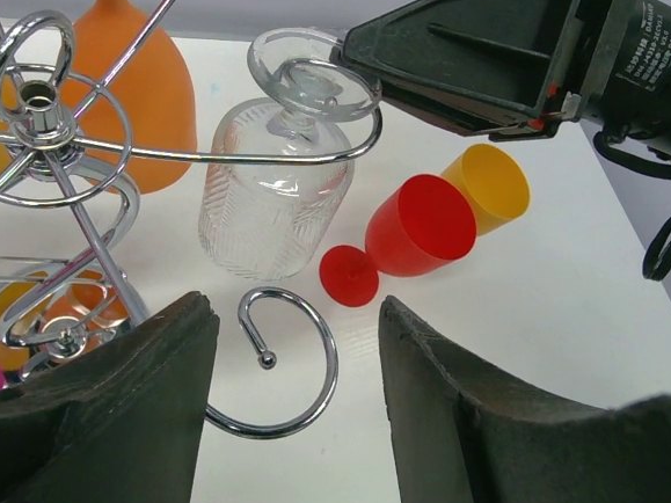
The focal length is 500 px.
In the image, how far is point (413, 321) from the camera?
119 millimetres

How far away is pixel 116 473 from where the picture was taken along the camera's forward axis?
7.5 cm

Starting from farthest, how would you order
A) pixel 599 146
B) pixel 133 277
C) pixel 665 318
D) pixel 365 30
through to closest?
pixel 665 318
pixel 133 277
pixel 599 146
pixel 365 30

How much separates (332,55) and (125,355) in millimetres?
153

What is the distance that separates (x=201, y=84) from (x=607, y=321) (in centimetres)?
64.1

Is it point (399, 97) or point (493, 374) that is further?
point (399, 97)

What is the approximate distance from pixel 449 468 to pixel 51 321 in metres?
0.427

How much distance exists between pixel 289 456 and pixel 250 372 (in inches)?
3.37

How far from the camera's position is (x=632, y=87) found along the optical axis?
220mm

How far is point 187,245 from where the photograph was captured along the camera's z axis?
20.00 inches

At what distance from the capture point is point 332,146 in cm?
21.1

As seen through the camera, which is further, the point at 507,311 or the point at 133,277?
the point at 507,311

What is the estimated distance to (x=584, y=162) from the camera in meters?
0.862

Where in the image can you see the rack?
(41, 111)

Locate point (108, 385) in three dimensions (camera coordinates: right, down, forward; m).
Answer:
(-0.036, 0.021, 0.079)

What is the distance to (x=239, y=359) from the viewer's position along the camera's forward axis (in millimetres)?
487

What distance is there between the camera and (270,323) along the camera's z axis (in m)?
0.515

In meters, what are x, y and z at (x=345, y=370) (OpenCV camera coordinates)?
(0.010, 0.125, 0.531)
